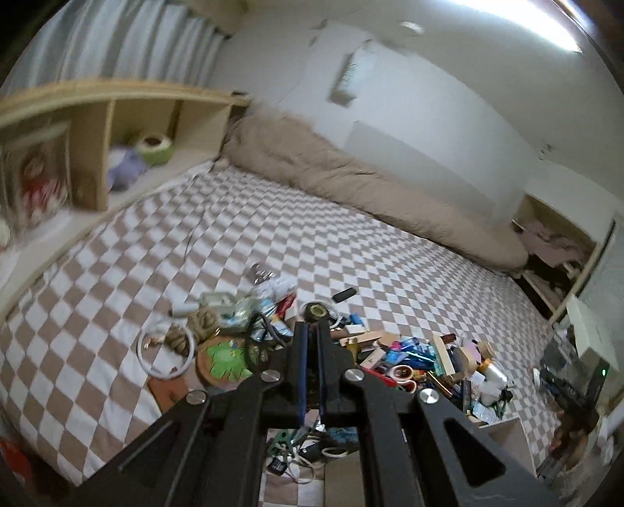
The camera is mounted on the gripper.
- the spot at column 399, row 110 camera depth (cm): 106
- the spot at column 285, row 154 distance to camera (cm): 95
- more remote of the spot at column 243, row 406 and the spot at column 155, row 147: spot at column 155, row 147
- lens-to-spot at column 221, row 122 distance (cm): 85
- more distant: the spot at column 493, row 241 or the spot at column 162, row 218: spot at column 493, row 241
